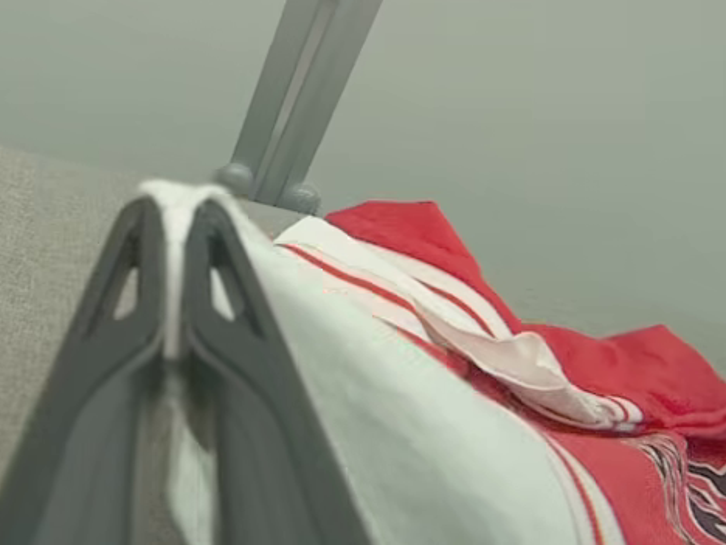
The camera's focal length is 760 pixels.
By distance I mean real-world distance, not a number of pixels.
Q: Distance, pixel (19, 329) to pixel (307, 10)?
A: Straight line: 50.0 cm.
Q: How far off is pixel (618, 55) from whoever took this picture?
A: That's 78.2 cm.
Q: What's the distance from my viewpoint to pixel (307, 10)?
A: Somewhere near 68.6 cm.
